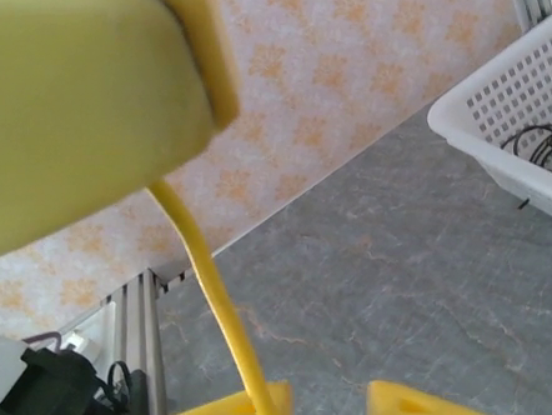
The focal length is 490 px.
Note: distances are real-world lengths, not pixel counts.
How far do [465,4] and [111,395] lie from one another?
2.333 ft

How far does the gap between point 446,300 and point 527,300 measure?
0.069 meters

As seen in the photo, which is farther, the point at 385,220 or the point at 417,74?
the point at 417,74

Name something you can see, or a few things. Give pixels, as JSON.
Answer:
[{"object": "white basket", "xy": [550, 163]}]

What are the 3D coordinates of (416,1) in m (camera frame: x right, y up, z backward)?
(0.205, 0.299, -0.698)

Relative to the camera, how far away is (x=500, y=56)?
453 mm

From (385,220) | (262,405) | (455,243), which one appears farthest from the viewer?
(385,220)

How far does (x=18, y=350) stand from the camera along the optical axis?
0.424 m

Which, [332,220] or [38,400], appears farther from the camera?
[332,220]

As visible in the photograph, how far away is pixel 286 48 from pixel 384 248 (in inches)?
13.02

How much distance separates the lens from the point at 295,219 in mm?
649

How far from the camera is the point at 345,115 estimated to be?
0.745m

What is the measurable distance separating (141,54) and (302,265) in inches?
20.91

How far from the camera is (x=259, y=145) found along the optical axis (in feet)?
2.407

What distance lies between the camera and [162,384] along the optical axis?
55.3 cm

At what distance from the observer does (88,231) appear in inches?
28.68

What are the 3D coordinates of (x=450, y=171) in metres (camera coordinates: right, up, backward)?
(0.199, 0.041, -0.541)

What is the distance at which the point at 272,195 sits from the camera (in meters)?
0.773
